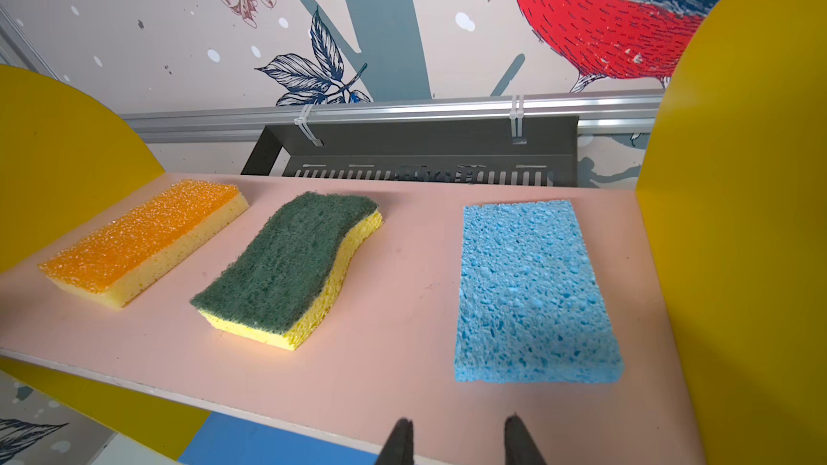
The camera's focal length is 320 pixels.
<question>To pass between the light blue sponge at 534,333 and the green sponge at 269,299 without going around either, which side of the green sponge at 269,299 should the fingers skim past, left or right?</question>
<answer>Right</answer>
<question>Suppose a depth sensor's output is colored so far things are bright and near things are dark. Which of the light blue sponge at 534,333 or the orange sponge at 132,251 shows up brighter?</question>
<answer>The orange sponge</answer>
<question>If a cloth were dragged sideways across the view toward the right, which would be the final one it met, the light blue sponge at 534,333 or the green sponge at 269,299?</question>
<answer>The light blue sponge</answer>
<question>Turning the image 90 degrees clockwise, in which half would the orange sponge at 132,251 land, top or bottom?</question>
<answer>Top</answer>
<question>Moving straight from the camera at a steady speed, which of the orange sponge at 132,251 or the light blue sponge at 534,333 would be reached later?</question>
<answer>The orange sponge</answer>
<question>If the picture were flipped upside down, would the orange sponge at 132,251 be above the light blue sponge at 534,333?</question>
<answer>No</answer>
